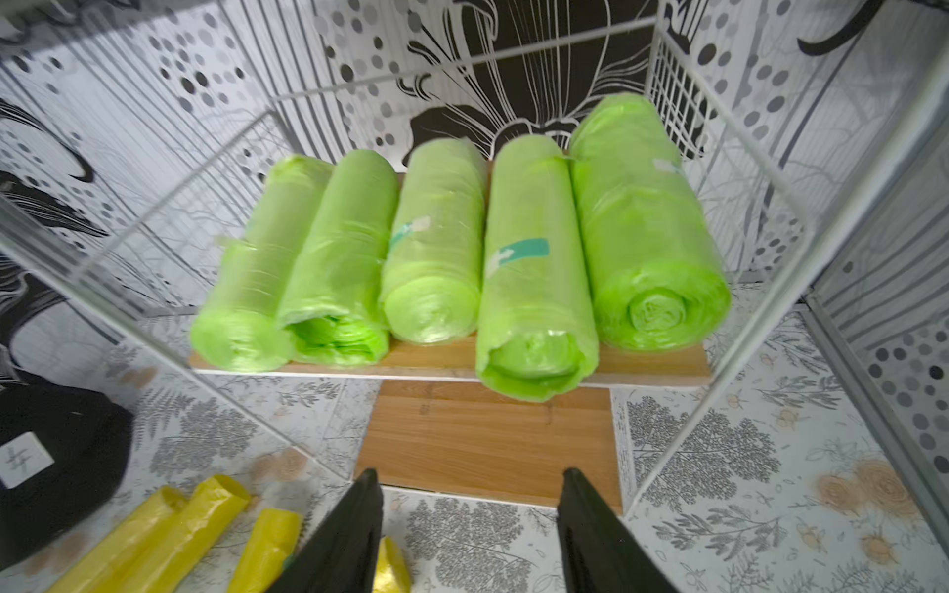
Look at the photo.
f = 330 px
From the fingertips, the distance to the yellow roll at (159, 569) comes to 446mm.
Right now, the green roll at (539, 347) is 53mm from the gripper tips.
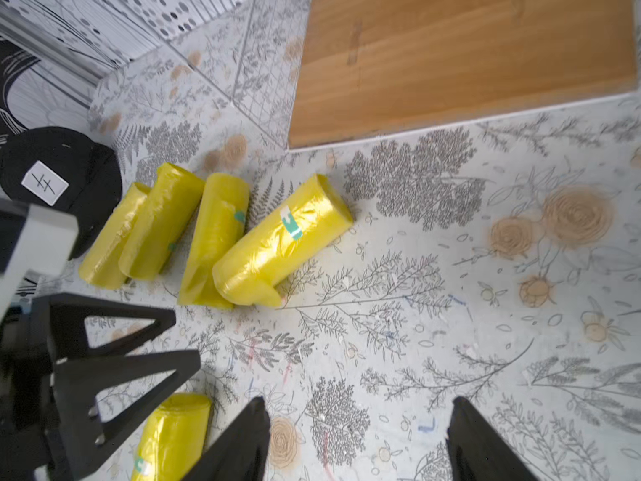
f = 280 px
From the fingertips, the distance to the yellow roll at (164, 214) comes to 350mm.
